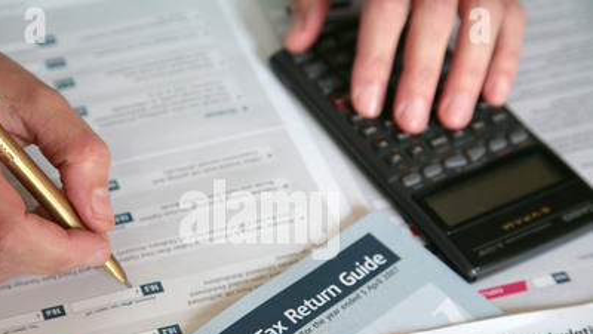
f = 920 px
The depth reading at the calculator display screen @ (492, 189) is 0.369 m.
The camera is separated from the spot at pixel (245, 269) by 0.356 m.
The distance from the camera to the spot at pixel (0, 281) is 0.344 m.
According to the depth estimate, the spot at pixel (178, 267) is 0.356 m from the camera.
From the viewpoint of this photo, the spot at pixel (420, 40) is 0.387 m away.
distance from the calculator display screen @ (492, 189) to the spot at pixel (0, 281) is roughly 0.195 m
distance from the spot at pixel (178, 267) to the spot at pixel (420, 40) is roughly 0.140 m
